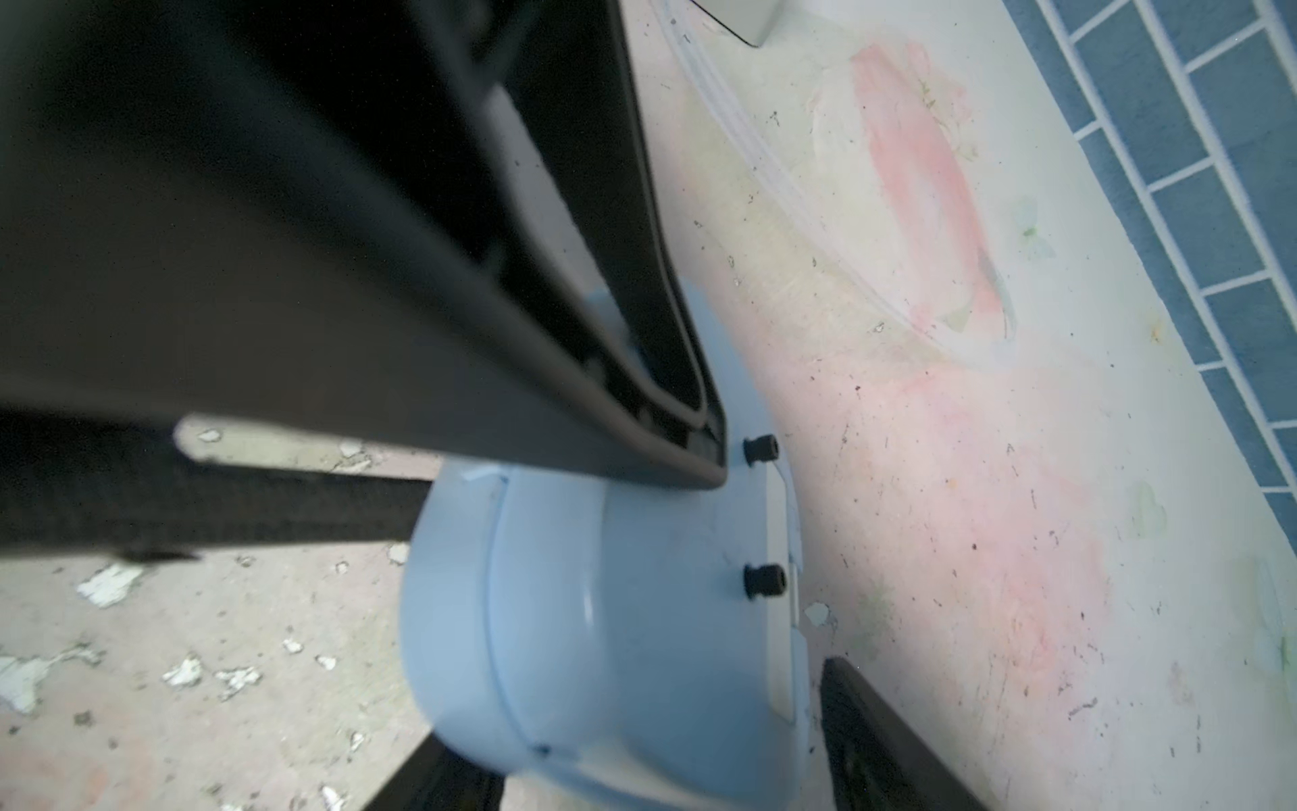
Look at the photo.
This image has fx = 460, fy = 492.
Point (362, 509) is 8.1cm above the work surface.
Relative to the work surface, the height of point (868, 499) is 0.0cm.
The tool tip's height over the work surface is 6.8cm.
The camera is 16.2cm above the work surface.
